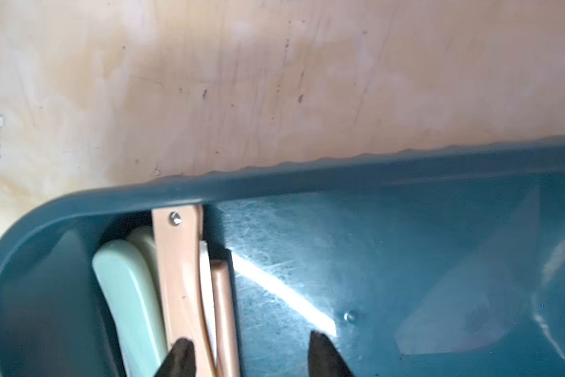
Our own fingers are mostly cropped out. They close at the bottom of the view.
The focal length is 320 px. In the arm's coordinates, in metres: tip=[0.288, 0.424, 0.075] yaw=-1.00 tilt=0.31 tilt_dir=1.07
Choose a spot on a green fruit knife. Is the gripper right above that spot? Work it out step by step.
Green fruit knife: pixel (132, 293)
Going straight down, the gripper lands at: (274, 270)
Error right in the image ≈ -0.058 m
Error up in the image ≈ -0.003 m
Image right, in the arm's axes = (cos(yaw), sin(yaw)) = (cos(-1.00), sin(-1.00)) = (0.540, -0.841)
Image up, in the arm's axes = (-sin(yaw), cos(yaw)) = (0.841, 0.540)
Move = error right * image right + error up * image up = -0.058 * (0.540, -0.841) + (-0.003) * (0.841, 0.540) = (-0.034, 0.047) m
Target = tip + move = (0.288, 0.424) + (-0.034, 0.047) = (0.254, 0.471) m
Length of the move = sqrt((-0.034)^2 + 0.047^2) = 0.058 m
Lined up (within 0.02 m)? 0.058 >= 0.02, so no
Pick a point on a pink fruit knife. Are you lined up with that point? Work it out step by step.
Pink fruit knife: pixel (181, 273)
Going straight down, the gripper lands at: (274, 270)
Error right in the image ≈ -0.036 m
Error up in the image ≈ 0.007 m
Image right, in the arm's axes = (cos(yaw), sin(yaw)) = (cos(-1.00), sin(-1.00)) = (0.540, -0.841)
Image up, in the arm's axes = (-sin(yaw), cos(yaw)) = (0.841, 0.540)
Move = error right * image right + error up * image up = -0.036 * (0.540, -0.841) + 0.007 * (0.841, 0.540) = (-0.014, 0.034) m
Target = tip + move = (0.288, 0.424) + (-0.014, 0.034) = (0.274, 0.458) m
Length of the move = sqrt((-0.014)^2 + 0.034^2) = 0.037 m
Lined up (within 0.02 m)? 0.037 >= 0.02, so no
